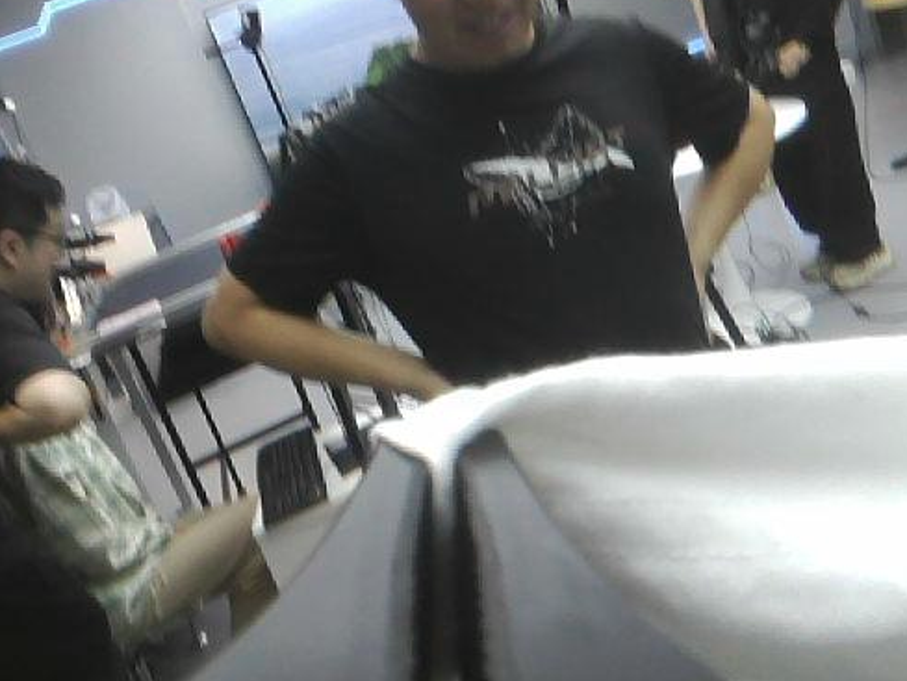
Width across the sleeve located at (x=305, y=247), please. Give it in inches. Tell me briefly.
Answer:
Somewhere near 4.9 in.
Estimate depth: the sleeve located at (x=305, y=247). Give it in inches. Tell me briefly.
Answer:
39.2 in or so.
